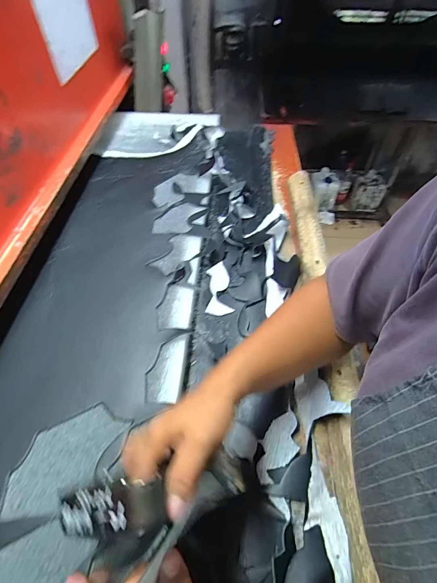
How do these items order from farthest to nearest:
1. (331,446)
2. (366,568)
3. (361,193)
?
1. (361,193)
2. (331,446)
3. (366,568)

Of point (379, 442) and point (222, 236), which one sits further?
point (222, 236)

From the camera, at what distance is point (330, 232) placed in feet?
7.031

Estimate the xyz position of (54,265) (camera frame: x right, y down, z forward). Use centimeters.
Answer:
(-28.4, -4.5, 54.8)

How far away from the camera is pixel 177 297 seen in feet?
1.681

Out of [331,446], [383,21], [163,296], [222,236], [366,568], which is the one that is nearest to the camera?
[366,568]

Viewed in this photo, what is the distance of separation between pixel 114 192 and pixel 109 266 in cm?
22.9

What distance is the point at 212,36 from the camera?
1655 mm

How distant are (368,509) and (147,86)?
117.5 cm

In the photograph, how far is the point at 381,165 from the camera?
6.830 feet

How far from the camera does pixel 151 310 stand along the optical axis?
49.7cm

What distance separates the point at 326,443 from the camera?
393 mm

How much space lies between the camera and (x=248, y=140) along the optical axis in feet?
2.936

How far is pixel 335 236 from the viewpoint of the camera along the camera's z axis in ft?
6.985

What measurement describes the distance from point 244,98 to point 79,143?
1.696 metres

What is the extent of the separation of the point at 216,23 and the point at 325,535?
2.272m

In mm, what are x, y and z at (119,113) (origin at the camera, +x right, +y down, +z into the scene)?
(-280, -505, 902)

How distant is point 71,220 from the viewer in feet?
2.105

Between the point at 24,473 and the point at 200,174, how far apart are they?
2.052 ft

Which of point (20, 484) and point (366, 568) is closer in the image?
point (366, 568)

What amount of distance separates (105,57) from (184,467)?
104.6cm

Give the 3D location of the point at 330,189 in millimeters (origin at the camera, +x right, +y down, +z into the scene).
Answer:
(759, -691, 2144)

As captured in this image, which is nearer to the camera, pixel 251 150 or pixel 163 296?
pixel 163 296
